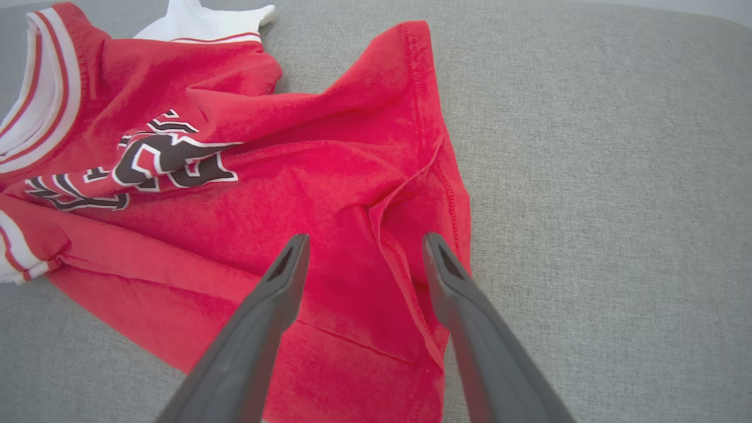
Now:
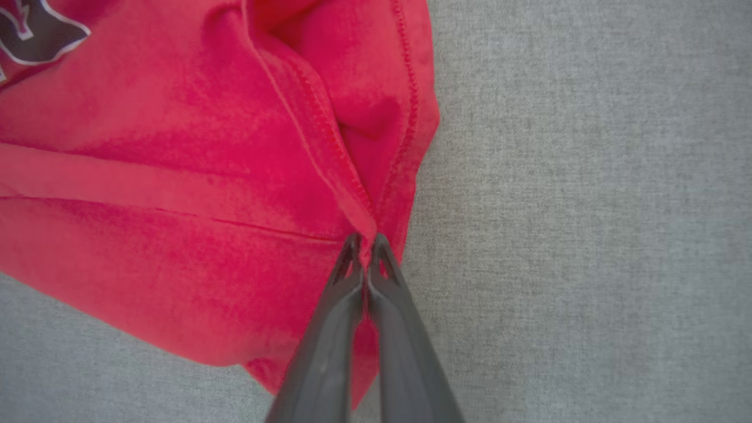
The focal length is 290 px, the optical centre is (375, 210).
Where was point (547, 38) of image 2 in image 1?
[543, 235]
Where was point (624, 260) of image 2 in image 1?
[584, 394]
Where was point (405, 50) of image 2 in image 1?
[454, 236]
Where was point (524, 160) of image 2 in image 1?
[524, 316]
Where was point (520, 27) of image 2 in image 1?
[526, 225]
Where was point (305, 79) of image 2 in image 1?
[392, 248]
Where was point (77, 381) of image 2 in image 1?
out of view
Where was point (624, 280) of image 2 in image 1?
[584, 408]
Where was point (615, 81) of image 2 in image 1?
[584, 271]
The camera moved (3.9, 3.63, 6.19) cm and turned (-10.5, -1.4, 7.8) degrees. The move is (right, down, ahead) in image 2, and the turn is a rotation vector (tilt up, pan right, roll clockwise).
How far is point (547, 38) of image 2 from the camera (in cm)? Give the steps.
In image 1: (543, 235)
Lens distortion: small
Without the rotation = (543, 235) rotated by (10.5, 1.4, -7.8) degrees = (552, 158)
Parallax in y = 158 − 38 = 120 px
Pixels from centre = 158 − 210 = -52 px
Depth = (focal length × move down − pixels from centre × move ahead) / parallax = (290 × 3.63 − (-52) × 6.19) / 120 = (1052.7 − (-321.88)) / 120 = 1374.58 / 120 = 11.5 cm
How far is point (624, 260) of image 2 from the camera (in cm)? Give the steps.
In image 1: (584, 394)
Lens distortion: too large to triangulate
Estimated depth ≈ 10.0 cm
